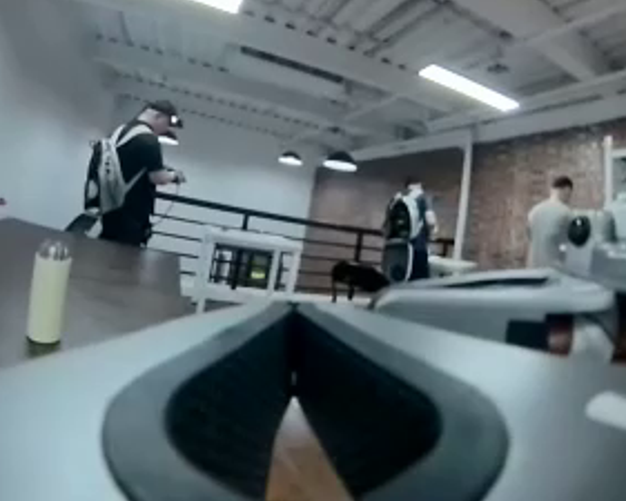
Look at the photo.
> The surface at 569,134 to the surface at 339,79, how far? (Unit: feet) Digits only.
8.8
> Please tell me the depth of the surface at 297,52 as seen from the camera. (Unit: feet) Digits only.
9.7
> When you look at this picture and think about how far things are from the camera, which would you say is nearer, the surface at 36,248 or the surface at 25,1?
surface at 36,248
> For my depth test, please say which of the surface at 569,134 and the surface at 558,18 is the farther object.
surface at 569,134
